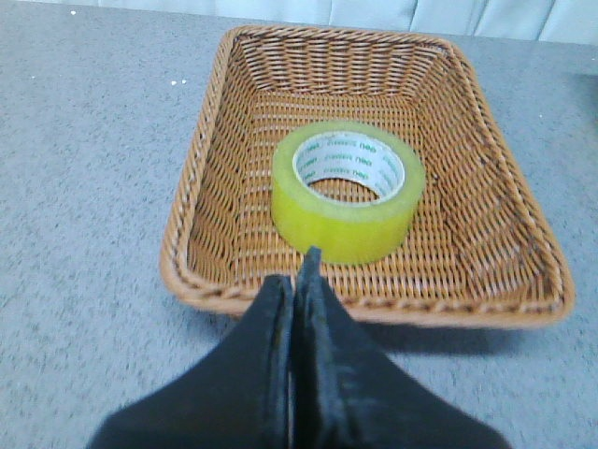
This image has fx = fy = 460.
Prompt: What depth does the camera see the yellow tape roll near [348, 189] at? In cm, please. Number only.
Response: 39.0

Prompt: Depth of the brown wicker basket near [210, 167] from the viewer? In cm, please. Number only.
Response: 33.9

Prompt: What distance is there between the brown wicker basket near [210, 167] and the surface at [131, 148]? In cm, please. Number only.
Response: 12.7

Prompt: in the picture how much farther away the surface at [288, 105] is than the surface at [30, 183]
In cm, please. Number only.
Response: 9.3

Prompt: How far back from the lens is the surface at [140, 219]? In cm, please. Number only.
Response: 36.5

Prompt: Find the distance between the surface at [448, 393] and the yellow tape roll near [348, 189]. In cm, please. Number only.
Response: 17.4

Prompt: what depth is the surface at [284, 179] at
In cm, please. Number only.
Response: 31.7

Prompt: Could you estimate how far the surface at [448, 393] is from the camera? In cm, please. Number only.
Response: 28.4

